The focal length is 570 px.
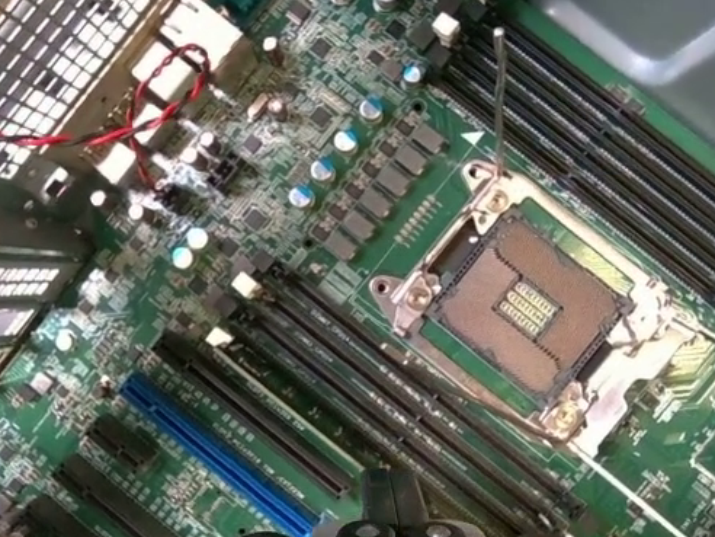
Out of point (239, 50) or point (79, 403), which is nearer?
point (239, 50)

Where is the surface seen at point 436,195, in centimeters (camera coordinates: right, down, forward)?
(3.0, -2.8, 21.8)

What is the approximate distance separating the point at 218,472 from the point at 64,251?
98 millimetres

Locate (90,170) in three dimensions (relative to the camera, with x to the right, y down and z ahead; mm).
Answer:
(-100, -37, 212)

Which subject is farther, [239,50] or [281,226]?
[281,226]

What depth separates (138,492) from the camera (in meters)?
0.22

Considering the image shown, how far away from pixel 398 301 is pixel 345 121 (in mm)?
72

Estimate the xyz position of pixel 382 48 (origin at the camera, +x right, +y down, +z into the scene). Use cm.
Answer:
(1.0, -8.4, 22.0)

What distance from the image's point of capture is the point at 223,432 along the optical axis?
219mm

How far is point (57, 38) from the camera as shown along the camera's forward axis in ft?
0.52

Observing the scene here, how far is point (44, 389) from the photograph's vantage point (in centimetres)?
21.7

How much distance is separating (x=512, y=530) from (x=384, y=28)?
0.20 m

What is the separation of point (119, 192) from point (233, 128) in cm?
5.1

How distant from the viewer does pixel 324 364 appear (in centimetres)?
21.7

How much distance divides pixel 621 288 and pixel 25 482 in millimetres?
241

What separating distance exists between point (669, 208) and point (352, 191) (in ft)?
0.39

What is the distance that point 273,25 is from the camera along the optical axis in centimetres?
22.1

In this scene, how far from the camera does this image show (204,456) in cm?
20.8

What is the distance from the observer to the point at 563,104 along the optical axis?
21.3 centimetres

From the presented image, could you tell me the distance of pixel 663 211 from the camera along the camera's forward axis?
0.701ft
